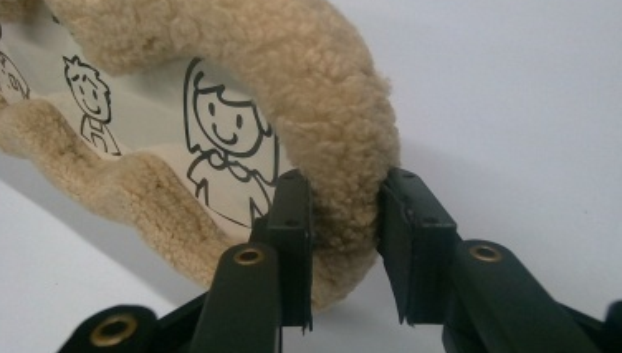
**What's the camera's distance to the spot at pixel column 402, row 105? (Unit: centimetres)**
approximately 22.5 cm

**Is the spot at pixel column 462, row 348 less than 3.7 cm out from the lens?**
no

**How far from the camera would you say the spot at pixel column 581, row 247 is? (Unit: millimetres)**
approximately 167 mm

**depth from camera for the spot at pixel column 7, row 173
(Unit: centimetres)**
approximately 23.5 cm

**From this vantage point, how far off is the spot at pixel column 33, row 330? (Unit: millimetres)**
approximately 179 mm

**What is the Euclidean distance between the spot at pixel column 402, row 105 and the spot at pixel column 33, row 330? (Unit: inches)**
approximately 9.2 in

